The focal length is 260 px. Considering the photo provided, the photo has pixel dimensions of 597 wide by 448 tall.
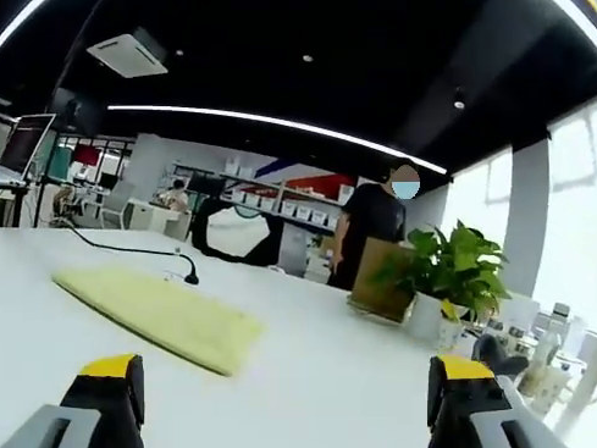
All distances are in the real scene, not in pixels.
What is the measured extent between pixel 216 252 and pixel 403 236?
4.451 ft

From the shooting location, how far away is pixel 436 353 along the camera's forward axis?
20.73 inches

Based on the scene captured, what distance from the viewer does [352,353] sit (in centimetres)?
44.0

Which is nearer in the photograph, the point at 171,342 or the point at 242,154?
the point at 171,342

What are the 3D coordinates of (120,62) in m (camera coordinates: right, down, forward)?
(-2.272, -2.188, 2.274)

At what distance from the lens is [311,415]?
8.92 inches

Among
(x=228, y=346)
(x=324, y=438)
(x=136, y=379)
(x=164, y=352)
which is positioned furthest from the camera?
(x=228, y=346)

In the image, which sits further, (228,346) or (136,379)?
(228,346)

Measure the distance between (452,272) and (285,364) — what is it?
50.1 cm

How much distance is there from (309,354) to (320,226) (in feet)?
15.592

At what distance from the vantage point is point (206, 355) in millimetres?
276

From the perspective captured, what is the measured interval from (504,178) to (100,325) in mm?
3524

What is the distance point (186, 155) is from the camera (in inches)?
218.44

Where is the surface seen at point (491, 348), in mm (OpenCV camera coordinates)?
(485, 294, 449)

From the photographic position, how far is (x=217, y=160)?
5528 mm

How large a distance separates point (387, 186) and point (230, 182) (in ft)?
14.078

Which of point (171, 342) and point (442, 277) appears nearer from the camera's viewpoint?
point (171, 342)

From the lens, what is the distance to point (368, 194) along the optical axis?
176.4 cm

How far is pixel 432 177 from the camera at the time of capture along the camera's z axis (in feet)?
14.058

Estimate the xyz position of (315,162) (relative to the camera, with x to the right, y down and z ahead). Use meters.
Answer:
(0.380, -1.347, 5.575)

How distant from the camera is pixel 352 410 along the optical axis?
0.248 meters

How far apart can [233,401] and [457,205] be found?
4.178m

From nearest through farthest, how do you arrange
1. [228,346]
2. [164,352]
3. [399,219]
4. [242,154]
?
[164,352] < [228,346] < [399,219] < [242,154]
